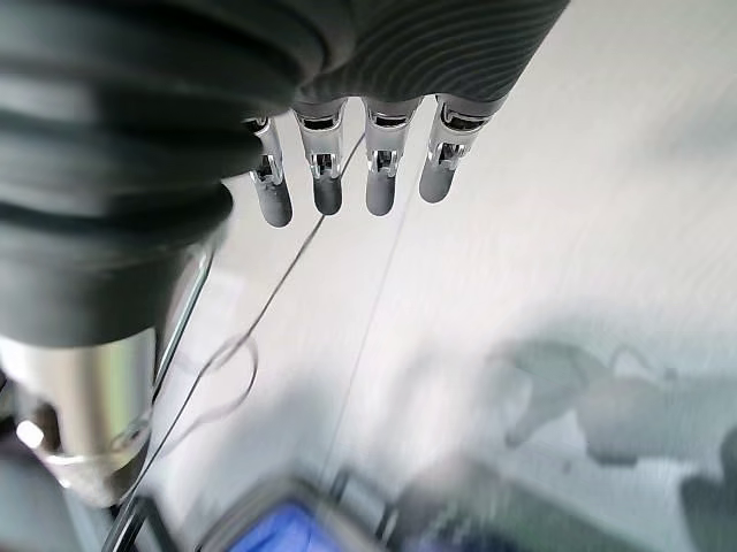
[request] From this vantage point, how far off is the surface at (283, 202)? A rough figure will do.
[reply] Roughly 184 millimetres.
[request] Of the two, the surface at (565, 312) and the surface at (670, 397), which is closest to the camera?
[reply] the surface at (670, 397)
[request] Report the depth value at the surface at (621, 457). A rough figure will do.
[reply] Approximately 347 millimetres.
[request] Is the surface at (416, 304) nearer the camera than the surface at (671, 324), or is it the reverse?
[reply] The surface at (671, 324).
[request] What's the camera's distance to the surface at (495, 396)? A rough figure will do.
[reply] Roughly 428 millimetres.
[request] Let me check the distance from the surface at (671, 324) to the surface at (621, 457). A rough figure will do.
[reply] Estimated: 136 millimetres.
